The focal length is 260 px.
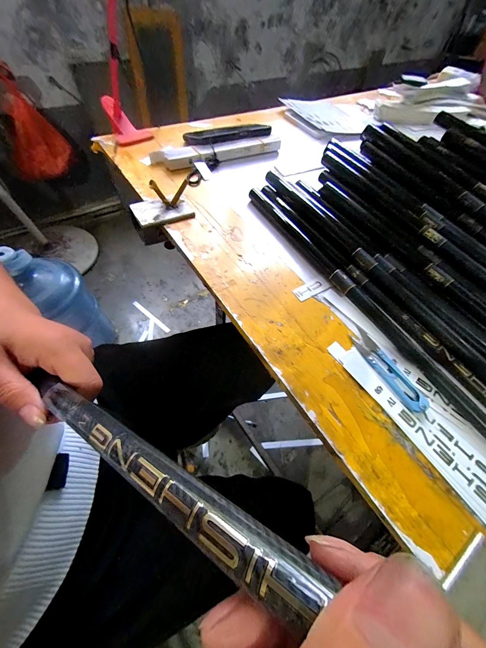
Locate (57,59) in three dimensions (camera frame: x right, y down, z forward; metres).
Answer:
(-0.704, -0.998, 1.004)

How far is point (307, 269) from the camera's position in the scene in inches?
13.98

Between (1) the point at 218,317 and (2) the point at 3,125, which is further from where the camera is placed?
(2) the point at 3,125

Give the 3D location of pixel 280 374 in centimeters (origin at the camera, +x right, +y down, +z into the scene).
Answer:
(3.9, 5.3, 26.8)

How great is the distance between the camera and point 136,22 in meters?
1.091

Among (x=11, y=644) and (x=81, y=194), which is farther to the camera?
(x=81, y=194)

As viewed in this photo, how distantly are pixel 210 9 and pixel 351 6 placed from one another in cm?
87.4

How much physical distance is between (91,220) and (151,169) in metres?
1.123

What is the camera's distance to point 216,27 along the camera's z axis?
1213 millimetres

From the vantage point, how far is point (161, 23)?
110.3 centimetres

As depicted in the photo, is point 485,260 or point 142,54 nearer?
point 485,260

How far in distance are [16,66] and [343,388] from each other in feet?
5.103

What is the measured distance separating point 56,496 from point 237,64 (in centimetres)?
183.5

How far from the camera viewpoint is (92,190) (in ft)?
4.433

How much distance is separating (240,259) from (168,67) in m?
1.398

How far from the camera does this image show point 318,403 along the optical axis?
25.5 centimetres

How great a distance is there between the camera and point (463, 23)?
1656 millimetres

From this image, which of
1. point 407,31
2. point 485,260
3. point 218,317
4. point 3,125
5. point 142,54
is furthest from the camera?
point 407,31

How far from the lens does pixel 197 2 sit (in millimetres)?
1125

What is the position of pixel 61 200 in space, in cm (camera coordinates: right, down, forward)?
(-92.0, -62.0, 132.2)

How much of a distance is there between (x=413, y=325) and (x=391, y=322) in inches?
0.91

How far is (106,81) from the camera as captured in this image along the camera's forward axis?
1.111 m

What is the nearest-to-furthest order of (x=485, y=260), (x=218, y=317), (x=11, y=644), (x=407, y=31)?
(x=11, y=644)
(x=485, y=260)
(x=218, y=317)
(x=407, y=31)
